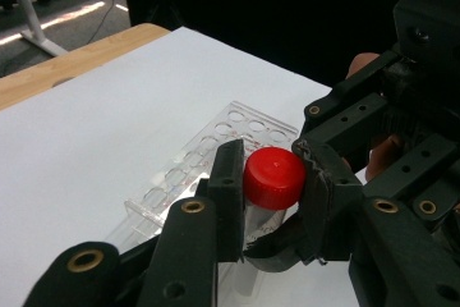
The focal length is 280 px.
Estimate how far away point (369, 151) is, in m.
0.160
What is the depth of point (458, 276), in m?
0.047
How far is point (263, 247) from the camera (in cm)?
10.9
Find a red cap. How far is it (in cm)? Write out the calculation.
Position in the image: (274, 175)
Opposite edges: (266, 208), (281, 148)
Size in the image = √((281 − 266)² + (208 − 148)²) = 62 px
True size ≈ 2.0 cm
Distance from the camera = focal length × true size / size in the image = 280 × 2.0 / 62 = 9.0 cm
